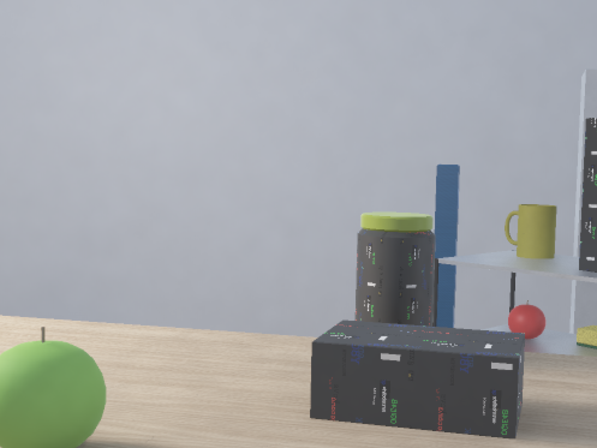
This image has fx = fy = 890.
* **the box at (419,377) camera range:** 66.1 cm
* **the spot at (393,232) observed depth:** 86.1 cm
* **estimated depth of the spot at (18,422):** 56.2 cm
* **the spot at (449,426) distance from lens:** 65.7 cm
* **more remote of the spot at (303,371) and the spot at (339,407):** The spot at (303,371)
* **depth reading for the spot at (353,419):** 67.9 cm
